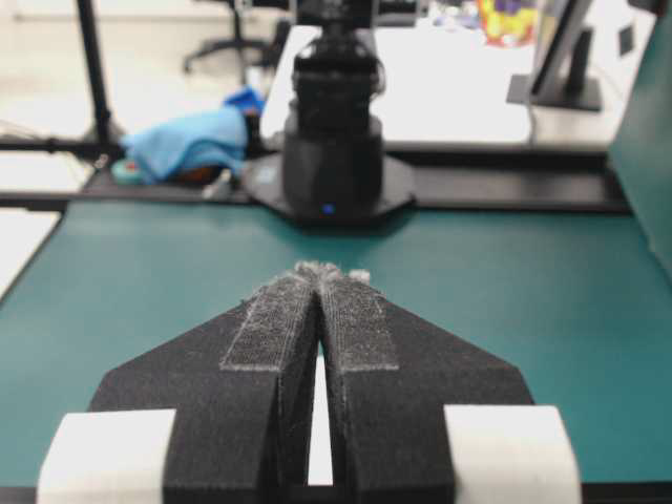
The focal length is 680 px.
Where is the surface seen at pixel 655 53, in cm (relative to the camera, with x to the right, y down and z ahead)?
(35.1, -22.7, 73.8)

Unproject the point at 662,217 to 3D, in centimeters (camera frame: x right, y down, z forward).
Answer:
(34.5, -4.6, 71.2)

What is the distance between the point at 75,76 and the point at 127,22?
4.109 feet

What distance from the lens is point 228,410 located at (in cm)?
7.8

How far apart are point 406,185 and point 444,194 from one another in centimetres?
5.3

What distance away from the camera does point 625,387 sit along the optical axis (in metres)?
0.559

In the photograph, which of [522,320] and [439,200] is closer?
[522,320]

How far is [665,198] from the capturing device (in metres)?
0.707

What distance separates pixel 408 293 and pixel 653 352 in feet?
0.737

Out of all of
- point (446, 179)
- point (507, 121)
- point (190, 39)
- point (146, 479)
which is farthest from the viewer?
point (190, 39)

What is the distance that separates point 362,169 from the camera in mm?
760

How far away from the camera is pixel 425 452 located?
83mm

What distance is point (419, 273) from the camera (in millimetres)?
705

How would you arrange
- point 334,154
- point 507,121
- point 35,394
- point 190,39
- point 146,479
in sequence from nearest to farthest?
point 146,479 → point 35,394 → point 334,154 → point 507,121 → point 190,39

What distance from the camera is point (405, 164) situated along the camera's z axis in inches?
34.61

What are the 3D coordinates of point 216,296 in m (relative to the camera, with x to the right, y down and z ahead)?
(-0.112, 0.034, 0.667)

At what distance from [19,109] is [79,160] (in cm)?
276.7

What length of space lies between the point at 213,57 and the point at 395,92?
321.2cm

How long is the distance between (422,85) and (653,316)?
2.201 ft

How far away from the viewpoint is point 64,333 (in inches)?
24.34

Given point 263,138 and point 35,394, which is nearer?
point 35,394

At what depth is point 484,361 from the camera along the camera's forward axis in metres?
0.099

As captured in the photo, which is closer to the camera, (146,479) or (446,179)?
(146,479)
